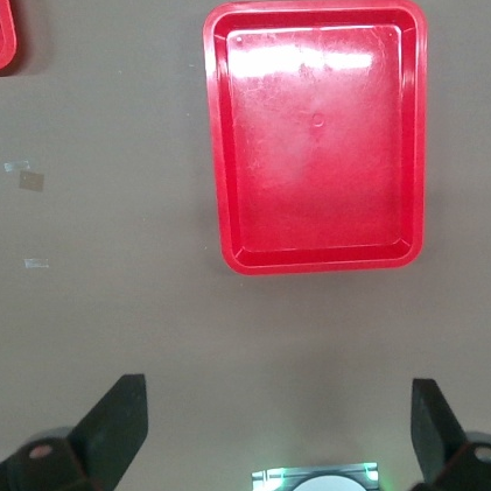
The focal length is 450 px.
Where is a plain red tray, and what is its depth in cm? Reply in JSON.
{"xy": [316, 82], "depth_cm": 56.6}
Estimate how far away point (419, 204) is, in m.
0.588
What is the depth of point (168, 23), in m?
0.545
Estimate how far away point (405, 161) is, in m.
0.590
